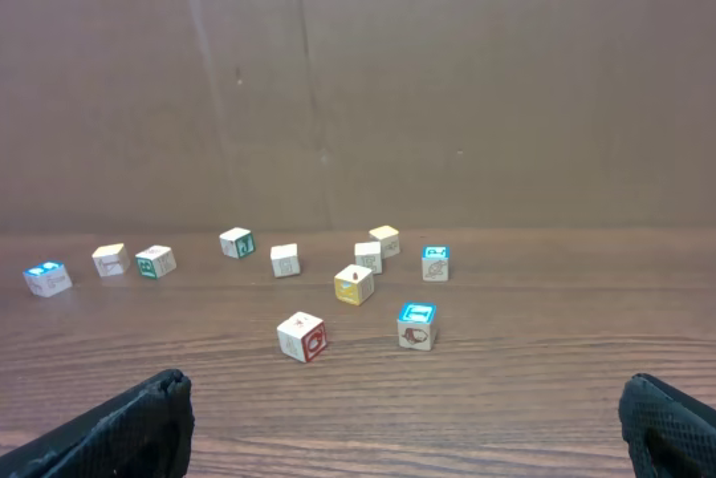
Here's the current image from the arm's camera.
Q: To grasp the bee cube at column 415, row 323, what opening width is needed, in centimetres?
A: roughly 3 cm
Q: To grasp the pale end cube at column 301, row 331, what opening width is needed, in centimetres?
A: roughly 5 cm
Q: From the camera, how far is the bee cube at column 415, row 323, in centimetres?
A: roughly 38 cm
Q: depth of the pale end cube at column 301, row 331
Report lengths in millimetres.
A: roughly 376 mm
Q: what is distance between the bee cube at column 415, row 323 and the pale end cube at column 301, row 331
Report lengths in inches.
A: roughly 4 in
